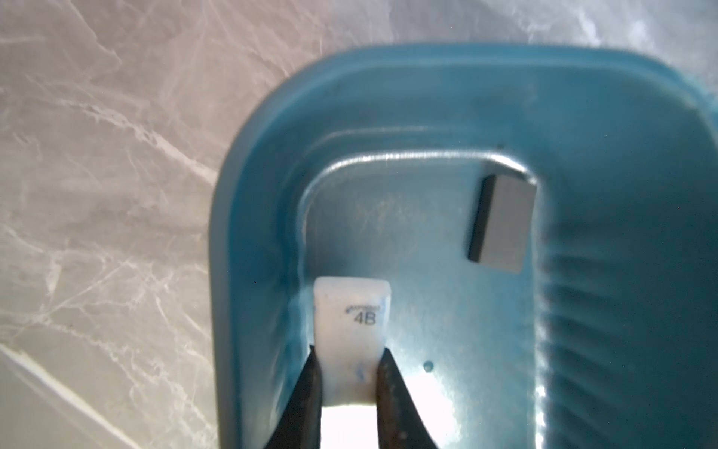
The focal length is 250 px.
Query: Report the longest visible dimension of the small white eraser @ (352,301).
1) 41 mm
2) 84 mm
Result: 1
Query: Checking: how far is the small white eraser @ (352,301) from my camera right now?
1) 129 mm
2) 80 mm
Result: 2
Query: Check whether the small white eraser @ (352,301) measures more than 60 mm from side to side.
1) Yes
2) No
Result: 2
